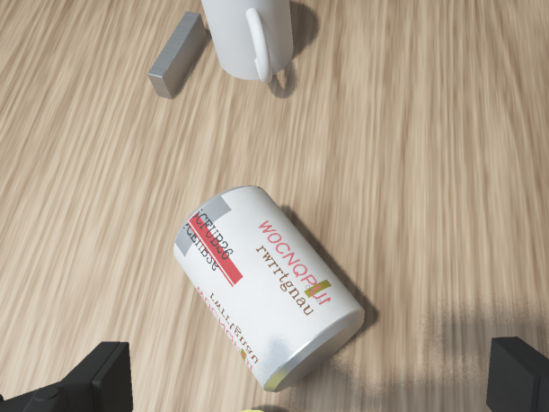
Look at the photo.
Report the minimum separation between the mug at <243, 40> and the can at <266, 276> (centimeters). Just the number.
10.1
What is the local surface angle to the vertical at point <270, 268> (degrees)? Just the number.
83
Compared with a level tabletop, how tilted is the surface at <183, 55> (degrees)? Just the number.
90
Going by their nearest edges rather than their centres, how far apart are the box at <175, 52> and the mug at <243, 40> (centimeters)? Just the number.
1.5
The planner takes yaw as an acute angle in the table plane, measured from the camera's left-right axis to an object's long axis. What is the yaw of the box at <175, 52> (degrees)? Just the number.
69
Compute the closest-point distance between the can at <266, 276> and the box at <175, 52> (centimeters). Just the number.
14.6
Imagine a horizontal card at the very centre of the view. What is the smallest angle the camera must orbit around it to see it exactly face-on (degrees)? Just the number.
27
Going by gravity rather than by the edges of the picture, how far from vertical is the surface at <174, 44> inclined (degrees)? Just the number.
89
